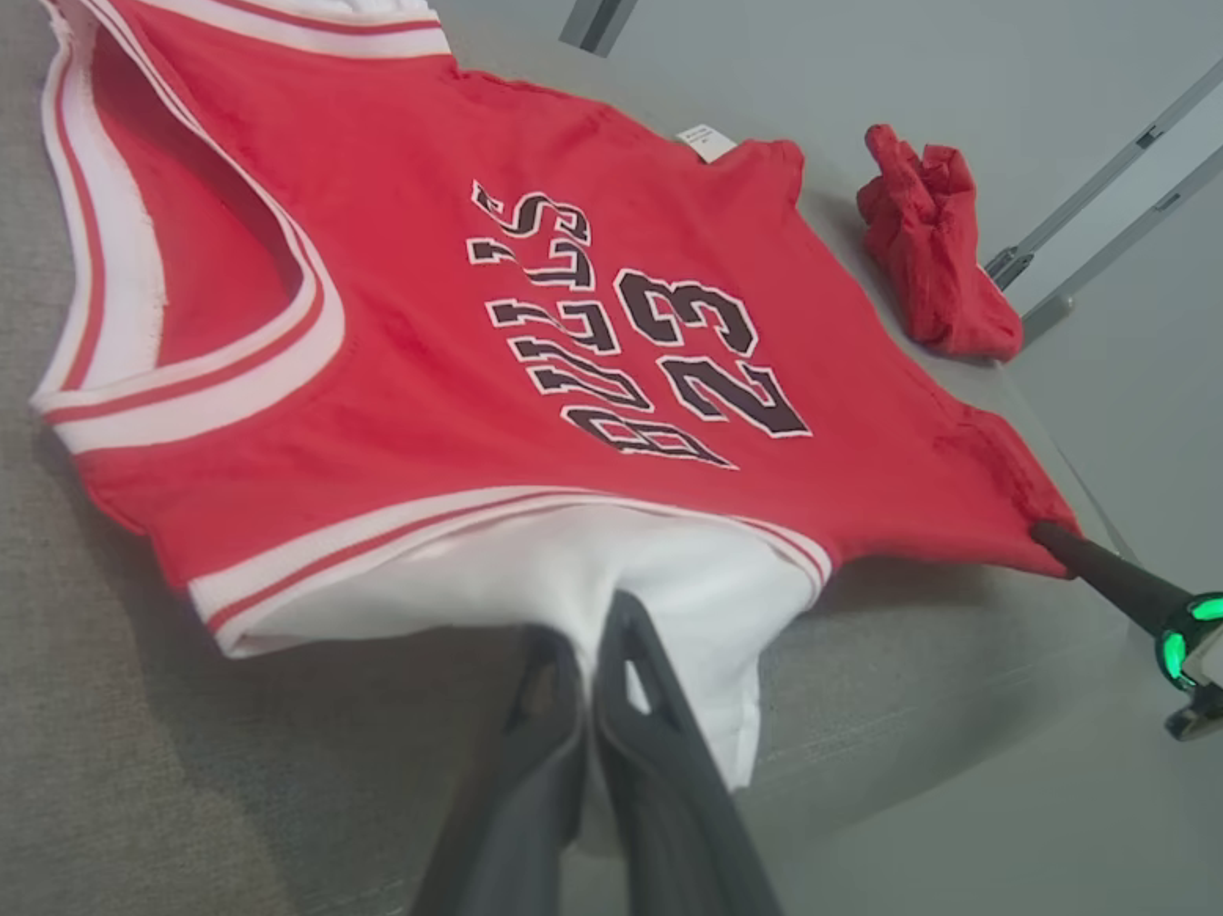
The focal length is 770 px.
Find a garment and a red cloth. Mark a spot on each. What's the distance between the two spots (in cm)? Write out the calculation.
Garment: at (481, 376), depth: about 24.5 cm
Red cloth: at (921, 242), depth: about 48.1 cm
Offset across the image: about 27.8 cm
Depth offset = 48.1 - 24.5 = 23.6 cm
Total distance = sqrt(offset across the image^2 + depth offset^2) = sqrt(27.8^2 + 23.6^2) = 36.5 cm
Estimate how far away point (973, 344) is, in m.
0.513
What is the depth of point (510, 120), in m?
0.356
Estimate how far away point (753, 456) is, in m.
0.316
